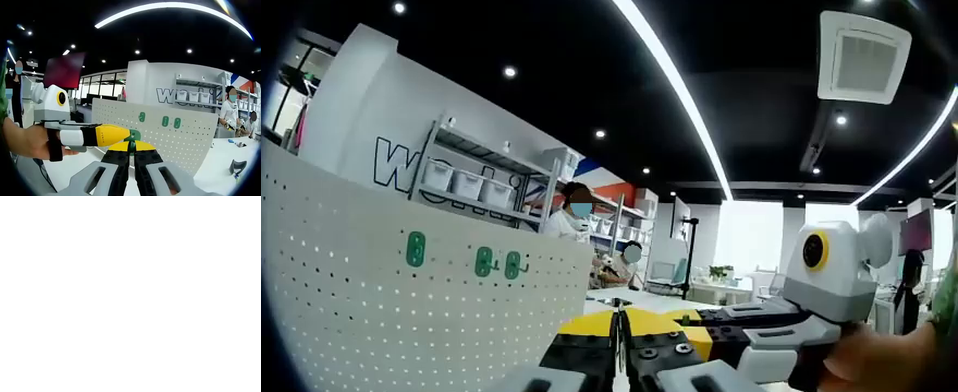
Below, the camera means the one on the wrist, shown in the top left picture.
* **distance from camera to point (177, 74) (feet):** 7.9
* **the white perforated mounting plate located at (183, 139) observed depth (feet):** 0.9
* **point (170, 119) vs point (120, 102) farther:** point (120, 102)
